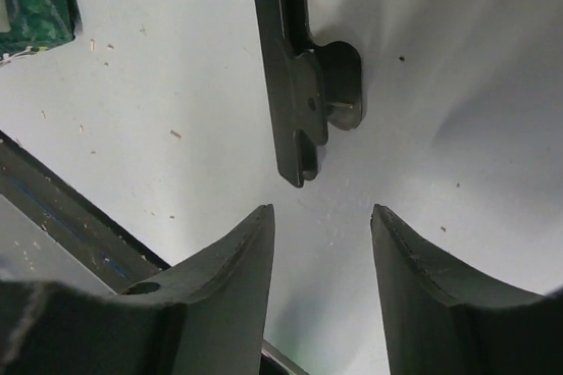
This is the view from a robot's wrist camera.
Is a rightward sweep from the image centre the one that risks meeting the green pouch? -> no
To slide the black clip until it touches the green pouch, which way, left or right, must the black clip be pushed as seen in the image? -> left
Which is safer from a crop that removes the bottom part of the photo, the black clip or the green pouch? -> the green pouch
